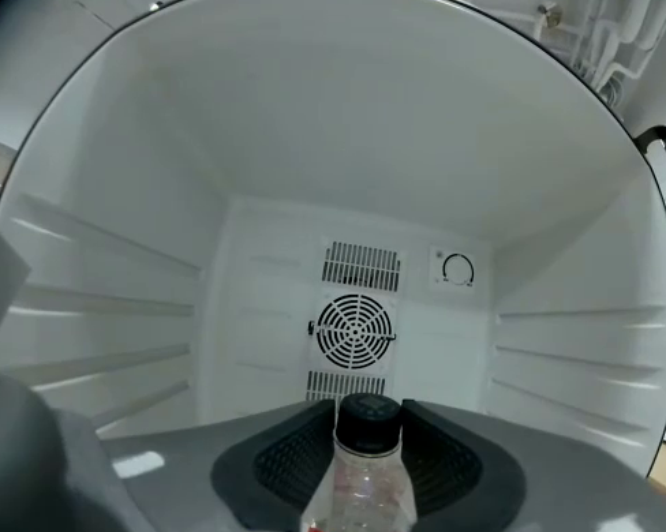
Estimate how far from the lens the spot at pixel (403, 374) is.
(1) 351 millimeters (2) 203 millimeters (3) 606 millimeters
(2) 203 millimeters

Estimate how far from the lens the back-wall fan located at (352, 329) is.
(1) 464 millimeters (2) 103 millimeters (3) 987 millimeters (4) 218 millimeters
(4) 218 millimeters

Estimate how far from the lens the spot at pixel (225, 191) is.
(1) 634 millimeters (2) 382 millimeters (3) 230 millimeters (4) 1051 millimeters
(3) 230 millimeters

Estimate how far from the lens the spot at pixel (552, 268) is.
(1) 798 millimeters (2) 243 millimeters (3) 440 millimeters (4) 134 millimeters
(4) 134 millimeters

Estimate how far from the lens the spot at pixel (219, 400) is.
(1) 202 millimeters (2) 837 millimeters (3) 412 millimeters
(1) 202 millimeters

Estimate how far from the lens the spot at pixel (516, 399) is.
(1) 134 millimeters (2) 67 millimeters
(1) 134 millimeters

